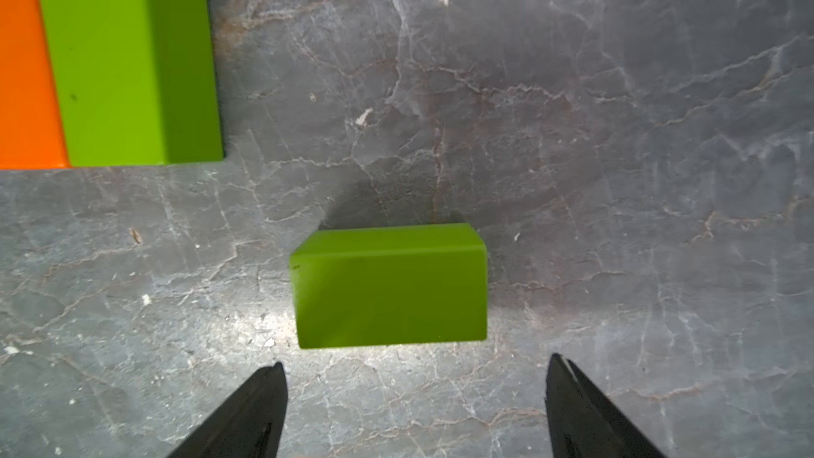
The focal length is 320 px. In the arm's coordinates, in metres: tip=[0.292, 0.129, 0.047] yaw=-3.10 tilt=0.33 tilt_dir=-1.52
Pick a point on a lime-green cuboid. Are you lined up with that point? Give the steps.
Lime-green cuboid: at (385, 285)
Going straight down, the gripper lands at: (419, 328)
Gap right in the image: about -0.012 m
Gap up in the image: about 0.030 m
Image right, in the arm's axes = (cos(yaw), sin(yaw)) = (cos(-3.10), sin(-3.10)) = (-0.999, -0.042)
Image up, in the arm's axes = (-sin(yaw), cos(yaw)) = (0.042, -0.999)
Move = gap right * image right + gap up * image up = -0.012 * (-0.999, -0.042) + 0.030 * (0.042, -0.999) = (0.013, -0.029) m
Goal = tip + move = (0.292, 0.129) + (0.013, -0.029) = (0.305, 0.100) m
Length of the move = sqrt(0.013^2 + (-0.029)^2) = 0.032 m
Lined up (within 0.02 m)? 0.032 >= 0.02, so no
